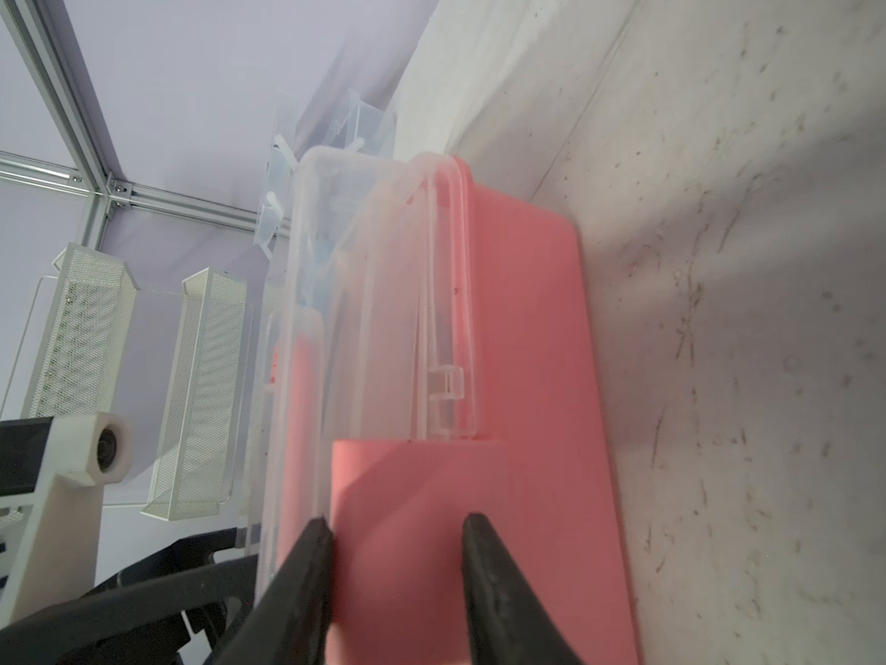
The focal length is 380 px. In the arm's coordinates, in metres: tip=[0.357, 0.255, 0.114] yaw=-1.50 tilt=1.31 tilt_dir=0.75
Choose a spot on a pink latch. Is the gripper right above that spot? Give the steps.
Pink latch: pixel (404, 488)
Where the gripper would land: (669, 527)
Error right in the picture ≈ 0.009 m (measured parallel to the ground, though from here the point appears left of the landing spot)
Error up in the picture ≈ 0.010 m
Picture right, in the arm's axes = (cos(yaw), sin(yaw)) = (cos(-1.50), sin(-1.50)) = (0.071, -0.997)
Picture up, in the arm's axes = (-sin(yaw), cos(yaw)) = (0.997, 0.071)
Move = error right × picture right + error up × picture up = 0.009 × (0.071, -0.997) + 0.010 × (0.997, 0.071) = (0.011, -0.008) m
New position = tip + move = (0.357, 0.255) + (0.011, -0.008) = (0.368, 0.247) m
Distance to move = √(0.011² + (-0.008)²) = 0.014 m
Lined up (within 0.02 m)? 0.014 < 0.02, so yes
